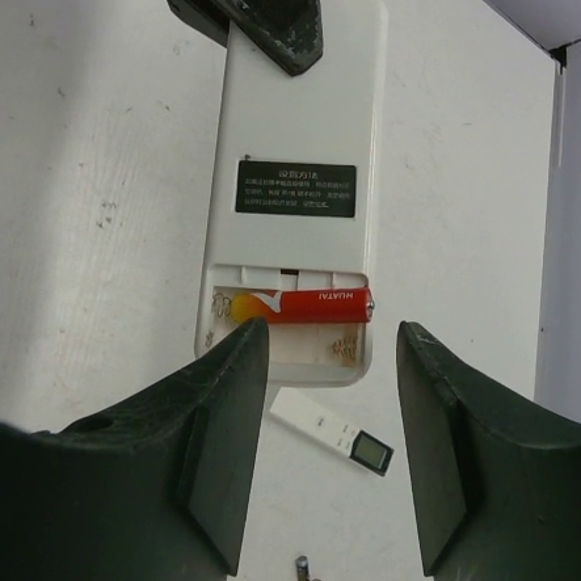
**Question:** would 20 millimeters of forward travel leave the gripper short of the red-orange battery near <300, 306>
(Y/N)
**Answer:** N

